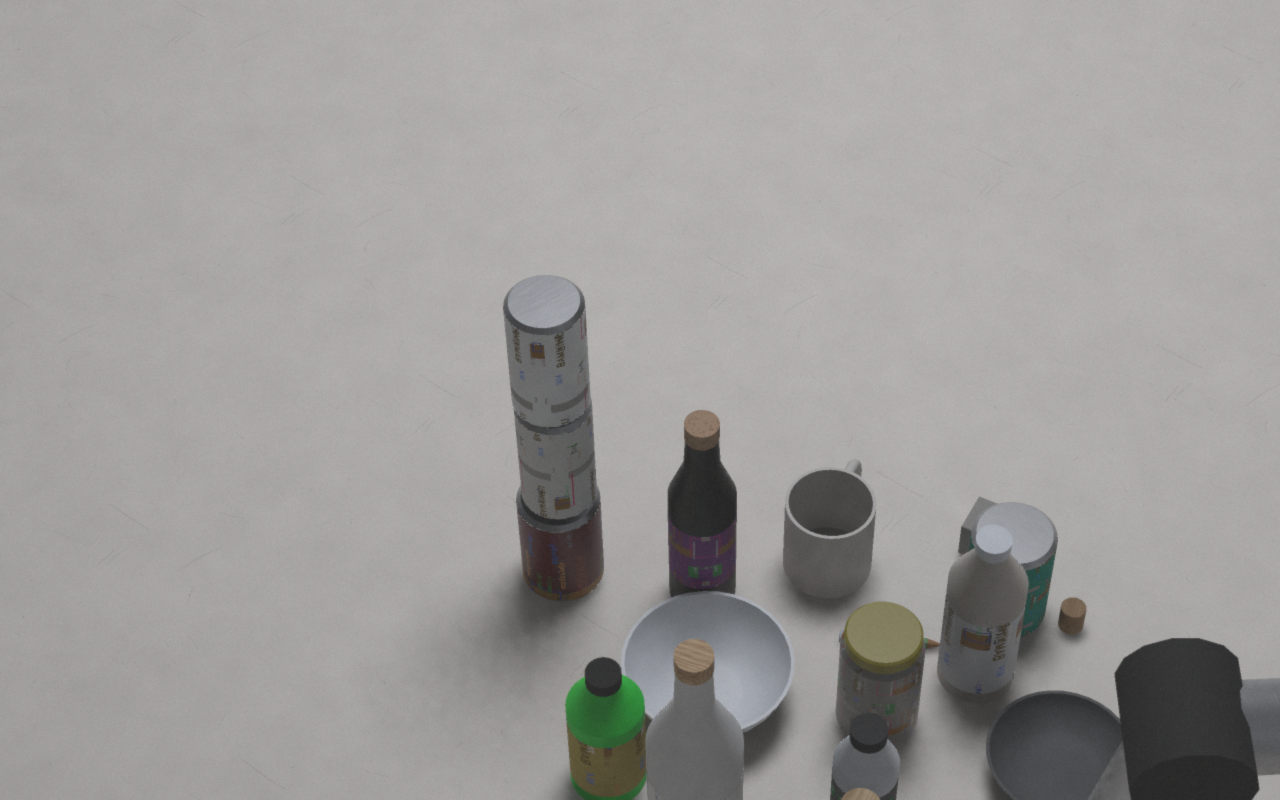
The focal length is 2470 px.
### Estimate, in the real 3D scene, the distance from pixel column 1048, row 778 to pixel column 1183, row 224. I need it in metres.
About 0.69 meters.

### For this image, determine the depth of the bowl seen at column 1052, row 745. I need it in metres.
About 2.11 meters.

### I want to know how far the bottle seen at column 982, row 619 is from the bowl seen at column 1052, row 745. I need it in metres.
About 0.14 meters.

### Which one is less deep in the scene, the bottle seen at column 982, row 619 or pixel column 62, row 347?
The bottle seen at column 982, row 619.

